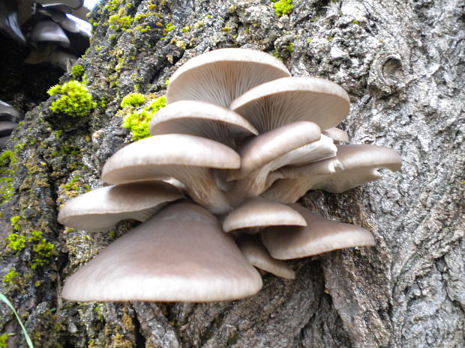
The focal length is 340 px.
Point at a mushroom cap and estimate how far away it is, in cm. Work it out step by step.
Location: (169, 263)
Edge pixels: (65, 282), (242, 255)
Size in the image = sqrt((242 - 65)^2 + (282 - 255)^2) = 179 px
True size: about 10.0 cm
Distance from the camera = focal length * true size / size in the image = 340 * 10.0 / 179 = 19.0 cm
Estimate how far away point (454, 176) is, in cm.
27.8
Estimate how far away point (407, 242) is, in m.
0.273
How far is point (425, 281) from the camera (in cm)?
26.9
